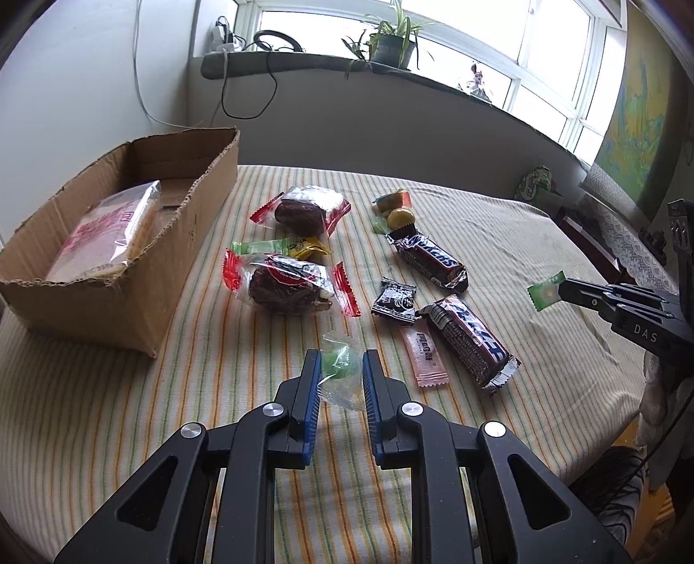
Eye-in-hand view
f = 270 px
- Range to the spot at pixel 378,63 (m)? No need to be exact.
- Looks like 0.54 m.
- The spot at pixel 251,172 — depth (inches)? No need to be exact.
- 12 in from the camera.
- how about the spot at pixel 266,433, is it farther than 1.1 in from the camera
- yes
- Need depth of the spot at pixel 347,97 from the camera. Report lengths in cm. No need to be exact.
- Around 59 cm.
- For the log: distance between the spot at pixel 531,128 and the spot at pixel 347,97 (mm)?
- Close to 656 mm.
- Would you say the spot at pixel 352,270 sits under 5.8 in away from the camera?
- no
